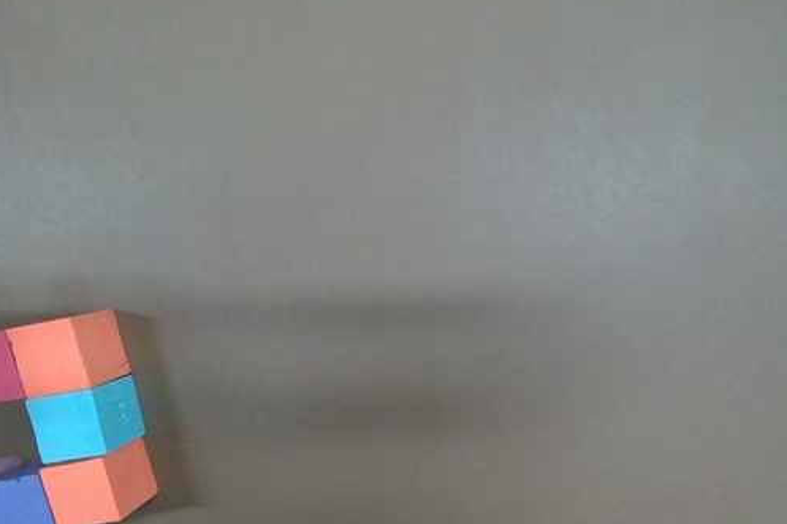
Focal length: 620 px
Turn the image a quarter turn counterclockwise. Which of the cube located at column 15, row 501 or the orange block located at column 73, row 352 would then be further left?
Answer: the orange block
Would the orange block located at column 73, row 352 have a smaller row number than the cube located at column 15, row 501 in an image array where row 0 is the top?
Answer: yes
